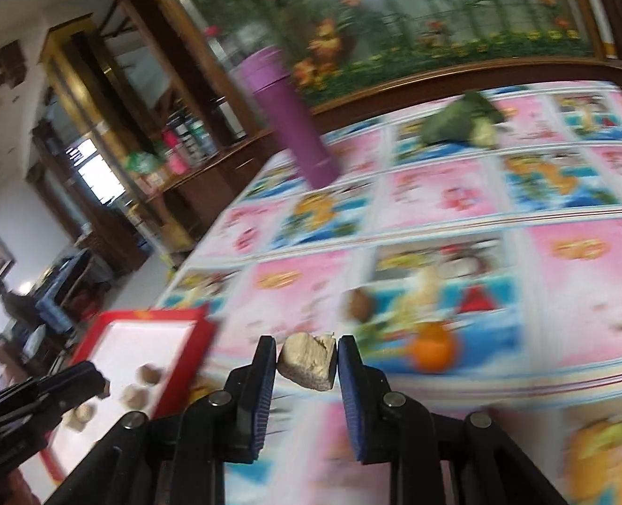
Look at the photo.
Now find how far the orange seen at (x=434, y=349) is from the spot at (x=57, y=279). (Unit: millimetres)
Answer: around 4028mm
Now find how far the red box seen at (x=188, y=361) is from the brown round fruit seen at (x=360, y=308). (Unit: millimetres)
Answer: around 166mm
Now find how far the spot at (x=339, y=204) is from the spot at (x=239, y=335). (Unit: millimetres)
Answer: around 203mm
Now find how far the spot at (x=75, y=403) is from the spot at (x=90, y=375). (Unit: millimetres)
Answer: around 24mm
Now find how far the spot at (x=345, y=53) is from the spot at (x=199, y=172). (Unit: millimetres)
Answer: around 999mm
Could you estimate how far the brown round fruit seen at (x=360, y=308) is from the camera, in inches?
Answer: around 8.2in
